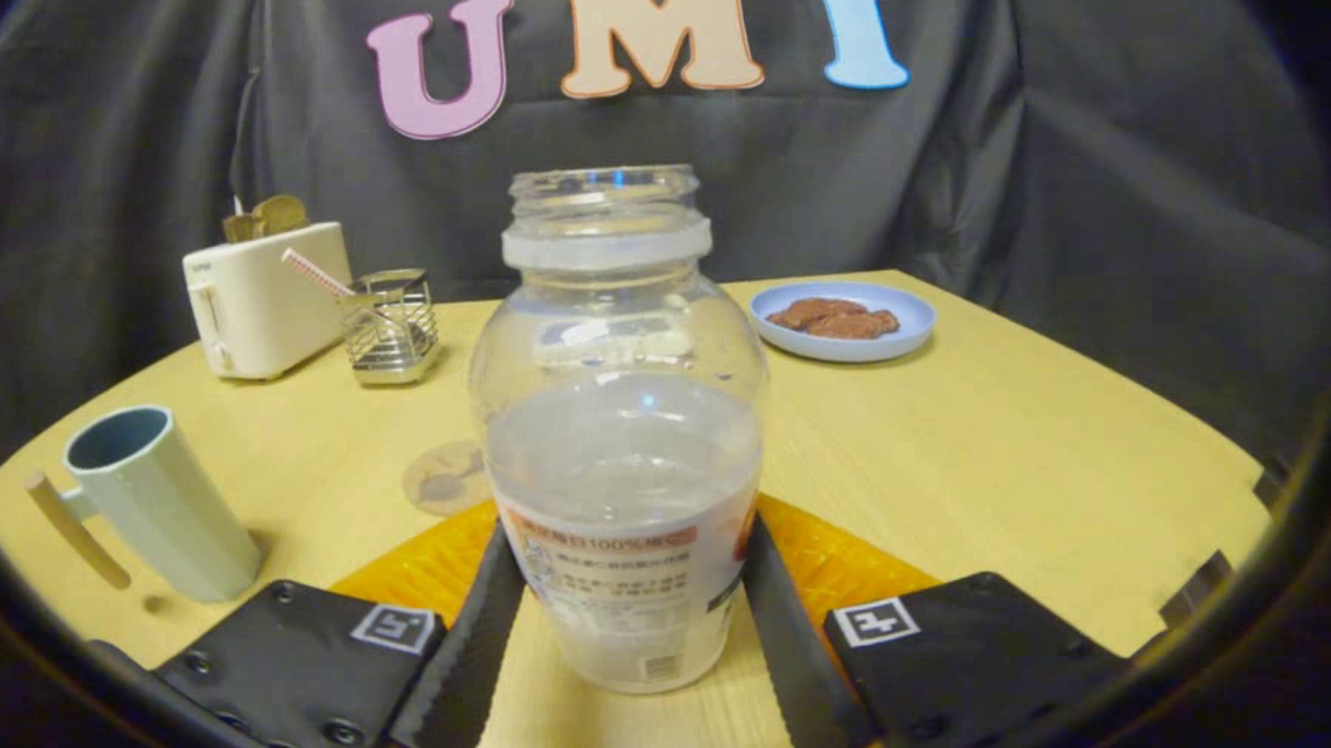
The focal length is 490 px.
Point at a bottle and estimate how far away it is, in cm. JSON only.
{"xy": [619, 366], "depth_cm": 8.7}
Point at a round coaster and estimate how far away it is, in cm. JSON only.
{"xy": [446, 482], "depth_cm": 24.8}
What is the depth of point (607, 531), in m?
0.085
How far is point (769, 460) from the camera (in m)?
0.271
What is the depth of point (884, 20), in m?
0.633
